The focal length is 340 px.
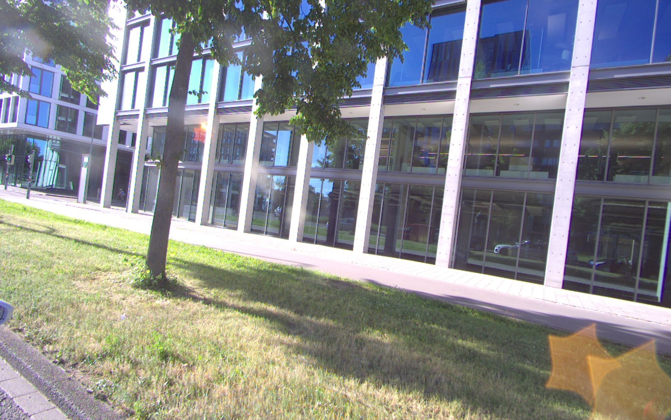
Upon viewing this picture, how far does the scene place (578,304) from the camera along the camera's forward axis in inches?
366

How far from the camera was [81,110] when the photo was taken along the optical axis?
41818 mm

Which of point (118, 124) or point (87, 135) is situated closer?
point (118, 124)

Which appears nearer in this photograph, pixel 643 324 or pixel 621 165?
pixel 643 324

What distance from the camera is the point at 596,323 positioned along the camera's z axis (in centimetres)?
731

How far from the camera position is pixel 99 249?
8036 millimetres

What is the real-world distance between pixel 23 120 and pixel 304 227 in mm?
40592

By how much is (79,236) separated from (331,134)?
811 centimetres

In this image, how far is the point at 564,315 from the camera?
7841 mm

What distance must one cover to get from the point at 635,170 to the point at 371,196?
20.9 meters

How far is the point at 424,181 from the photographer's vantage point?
16016 millimetres

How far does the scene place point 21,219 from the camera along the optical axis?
12225 millimetres

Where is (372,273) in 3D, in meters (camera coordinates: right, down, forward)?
(1.06, 1.57, 10.29)

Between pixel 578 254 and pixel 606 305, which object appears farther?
pixel 578 254

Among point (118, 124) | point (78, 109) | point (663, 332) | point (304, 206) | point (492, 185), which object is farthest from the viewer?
point (78, 109)

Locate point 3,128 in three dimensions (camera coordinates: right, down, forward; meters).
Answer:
(-38.97, -10.18, 40.31)

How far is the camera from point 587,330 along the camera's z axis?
22.0 feet

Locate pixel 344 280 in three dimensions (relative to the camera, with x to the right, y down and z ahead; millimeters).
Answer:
(176, 1470, 8700)

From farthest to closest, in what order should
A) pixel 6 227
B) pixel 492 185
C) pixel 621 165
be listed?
pixel 621 165 → pixel 492 185 → pixel 6 227

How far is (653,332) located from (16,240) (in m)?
13.7

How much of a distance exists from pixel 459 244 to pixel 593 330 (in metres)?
10.1

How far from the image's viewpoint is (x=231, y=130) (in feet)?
82.5

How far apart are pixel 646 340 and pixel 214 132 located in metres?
21.3
